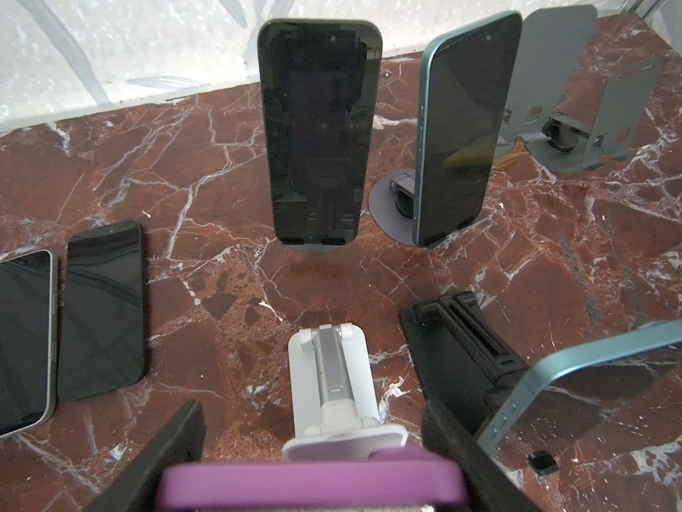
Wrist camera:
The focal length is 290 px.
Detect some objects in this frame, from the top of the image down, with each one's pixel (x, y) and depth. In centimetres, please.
- gray phone stand: [553, 41], 23.5 cm
- black smartphone: [466, 72], 17.2 cm
- black smartphone: [319, 79], 17.1 cm
- gray phone stand: [568, 145], 32.4 cm
- gray phone stand: [390, 199], 30.5 cm
- black smartphone: [102, 345], 24.8 cm
- black phone stand: [460, 363], 23.9 cm
- white phone stand: [336, 413], 17.0 cm

